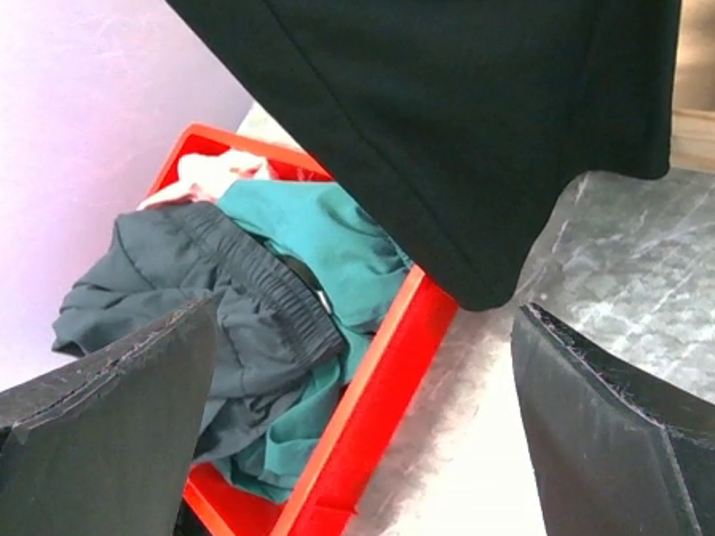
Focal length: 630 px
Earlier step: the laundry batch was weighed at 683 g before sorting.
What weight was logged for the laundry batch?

683 g

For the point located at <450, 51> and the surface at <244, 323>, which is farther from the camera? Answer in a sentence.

Of the point located at <450, 51> and the surface at <244, 323>, the more distant from the viewpoint is the surface at <244, 323>.

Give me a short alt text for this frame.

Black fabric hanging beside a red bin of crumpled clothes, seen between two gripper fingers.

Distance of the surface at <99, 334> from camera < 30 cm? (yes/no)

No

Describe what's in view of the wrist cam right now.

A red plastic bin holds crumpled clothes in dark grey, teal and pale pink. A piece of black fabric hangs down from the top of the view, over a grey marbled surface. Two dark gripper fingers show at the lower left and right.

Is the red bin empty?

No, it has clothes in it.

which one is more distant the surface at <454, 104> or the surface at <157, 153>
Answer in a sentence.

Of the two, the surface at <454, 104> and the surface at <157, 153>, the farther is the surface at <157, 153>.

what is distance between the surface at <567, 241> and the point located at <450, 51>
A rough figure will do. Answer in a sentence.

The point located at <450, 51> lies at a distance from the surface at <567, 241> of about 20 cm.

